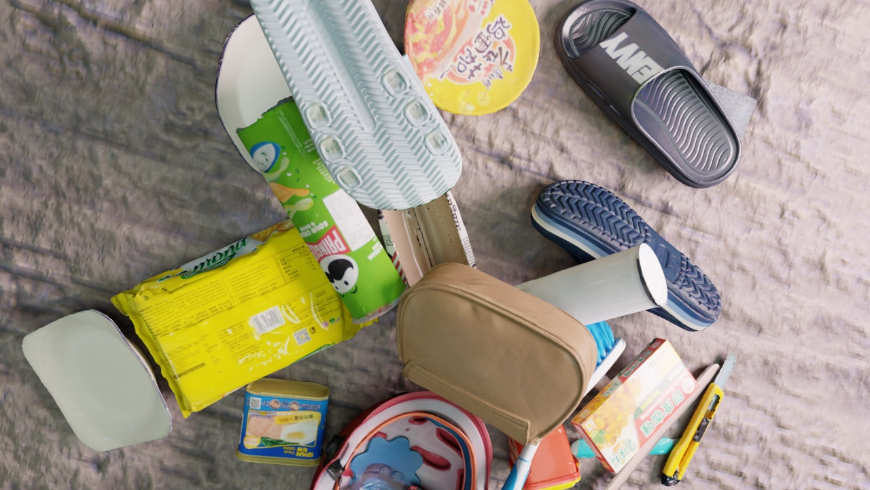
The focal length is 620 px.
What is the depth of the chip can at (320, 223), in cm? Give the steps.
Opposite edges: (263, 115), (385, 312)
Real size across the line of sight ≈ 24.3 cm
Size in the image = √((385 − 263)² + (312 − 115)²) = 232 px
Distance = focal length × real size ÷ size in the image = 620 × 24.3 ÷ 232 = 64.9 cm
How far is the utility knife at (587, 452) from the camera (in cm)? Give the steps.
Opposite edges: (570, 448), (673, 446)
Real size across the line of sight ≈ 13.6 cm
Size in the image = √((673 − 570)² + (448 − 446)²) = 103 px
Distance = focal length × real size ÷ size in the image = 620 × 13.6 ÷ 103 = 81.9 cm
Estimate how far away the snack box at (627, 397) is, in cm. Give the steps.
Opposite edges: (675, 351), (579, 447)
Real size across the line of sight ≈ 16.4 cm
Size in the image = √((675 − 579)² + (447 − 351)²) = 136 px
Distance = focal length × real size ÷ size in the image = 620 × 16.4 ÷ 136 = 74.8 cm
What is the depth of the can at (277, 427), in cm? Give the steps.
Opposite edges: (287, 379), (277, 464)
Real size across the line of sight ≈ 10.1 cm
Size in the image = √((287 − 277)² + (464 − 379)²) = 86 px
Distance = focal length × real size ÷ size in the image = 620 × 10.1 ÷ 86 = 72.8 cm
